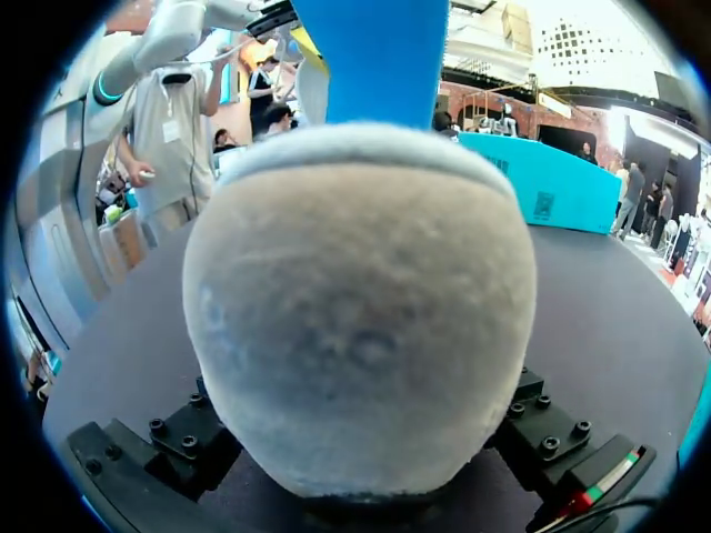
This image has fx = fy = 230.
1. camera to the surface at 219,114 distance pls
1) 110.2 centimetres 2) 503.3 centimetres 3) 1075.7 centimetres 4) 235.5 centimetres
4
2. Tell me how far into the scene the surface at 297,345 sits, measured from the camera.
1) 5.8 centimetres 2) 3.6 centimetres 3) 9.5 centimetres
2
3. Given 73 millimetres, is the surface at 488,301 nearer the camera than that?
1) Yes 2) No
1
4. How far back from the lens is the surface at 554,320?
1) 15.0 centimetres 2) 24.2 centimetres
1
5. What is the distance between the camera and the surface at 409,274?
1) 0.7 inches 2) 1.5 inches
2
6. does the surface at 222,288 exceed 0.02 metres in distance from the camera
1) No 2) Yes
2
